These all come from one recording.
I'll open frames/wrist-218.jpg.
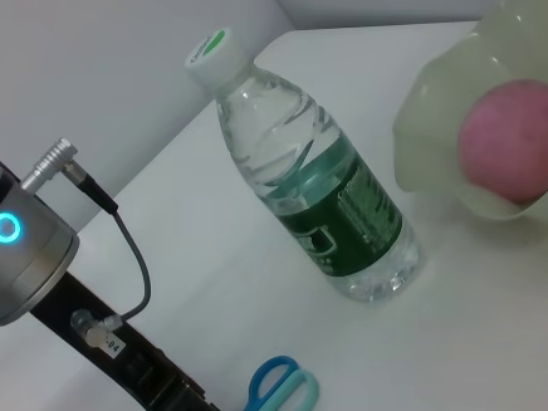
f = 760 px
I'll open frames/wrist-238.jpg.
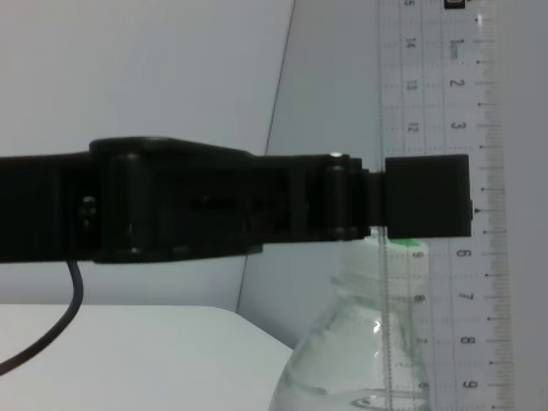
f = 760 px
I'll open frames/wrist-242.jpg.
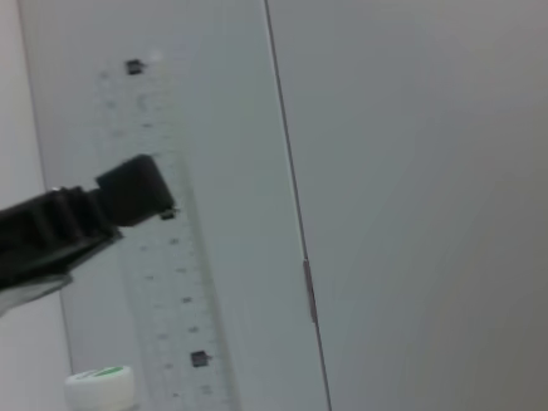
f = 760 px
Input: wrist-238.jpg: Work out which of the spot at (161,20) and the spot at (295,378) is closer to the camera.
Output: spot at (295,378)
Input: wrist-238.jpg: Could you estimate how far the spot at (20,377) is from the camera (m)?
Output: 0.522
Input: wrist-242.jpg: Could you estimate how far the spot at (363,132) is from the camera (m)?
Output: 0.535
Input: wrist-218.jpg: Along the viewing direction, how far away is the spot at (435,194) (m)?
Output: 0.495
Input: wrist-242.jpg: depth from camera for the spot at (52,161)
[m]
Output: 0.856
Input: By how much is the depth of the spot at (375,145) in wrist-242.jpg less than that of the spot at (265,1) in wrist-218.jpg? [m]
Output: 0.394
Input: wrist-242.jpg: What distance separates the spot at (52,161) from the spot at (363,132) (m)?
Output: 0.448
